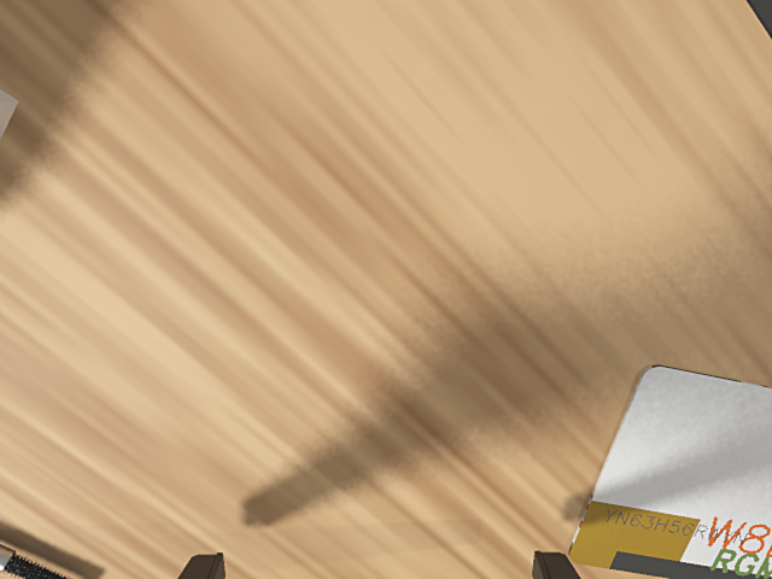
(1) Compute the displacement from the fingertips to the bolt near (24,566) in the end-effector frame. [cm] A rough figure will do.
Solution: 8 left, 0 down and 0 forward
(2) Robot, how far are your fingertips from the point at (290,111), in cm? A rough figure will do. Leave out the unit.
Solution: 9
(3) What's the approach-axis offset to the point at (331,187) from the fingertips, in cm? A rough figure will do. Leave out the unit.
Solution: 1
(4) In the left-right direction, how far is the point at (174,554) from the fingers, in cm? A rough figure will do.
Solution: 5 left
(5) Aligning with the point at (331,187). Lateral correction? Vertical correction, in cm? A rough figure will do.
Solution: 1 left and 8 up
